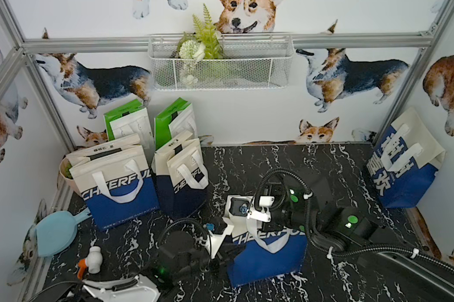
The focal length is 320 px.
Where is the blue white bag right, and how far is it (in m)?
(401, 156), 0.965 m
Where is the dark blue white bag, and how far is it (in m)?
(182, 183), 0.901 m
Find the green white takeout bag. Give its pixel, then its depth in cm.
(130, 120), 96.6 cm
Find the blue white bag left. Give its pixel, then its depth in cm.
(114, 179), 90.4 cm
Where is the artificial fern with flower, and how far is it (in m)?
(192, 52), 0.843 m
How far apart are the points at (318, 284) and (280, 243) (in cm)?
19.7
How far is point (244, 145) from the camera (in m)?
1.27
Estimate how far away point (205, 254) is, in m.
0.74
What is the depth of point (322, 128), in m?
1.24
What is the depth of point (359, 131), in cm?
124.9
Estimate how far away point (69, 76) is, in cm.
103.5
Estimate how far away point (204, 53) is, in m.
0.83
